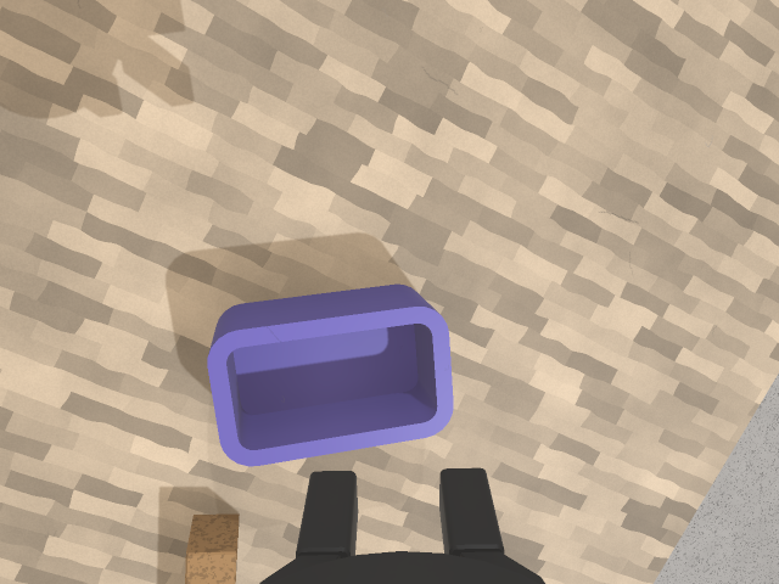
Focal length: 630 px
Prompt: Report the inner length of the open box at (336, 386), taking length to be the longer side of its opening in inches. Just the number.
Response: 3.1

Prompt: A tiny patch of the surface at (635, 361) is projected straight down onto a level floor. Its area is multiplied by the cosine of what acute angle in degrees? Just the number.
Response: 0

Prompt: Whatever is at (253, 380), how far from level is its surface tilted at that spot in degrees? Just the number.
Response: 0

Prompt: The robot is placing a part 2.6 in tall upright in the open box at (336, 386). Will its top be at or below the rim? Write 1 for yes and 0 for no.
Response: 0

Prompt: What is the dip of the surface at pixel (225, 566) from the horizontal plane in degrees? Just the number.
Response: 0

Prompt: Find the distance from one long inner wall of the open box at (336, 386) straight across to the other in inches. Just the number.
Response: 1.7

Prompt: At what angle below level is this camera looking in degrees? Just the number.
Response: 73

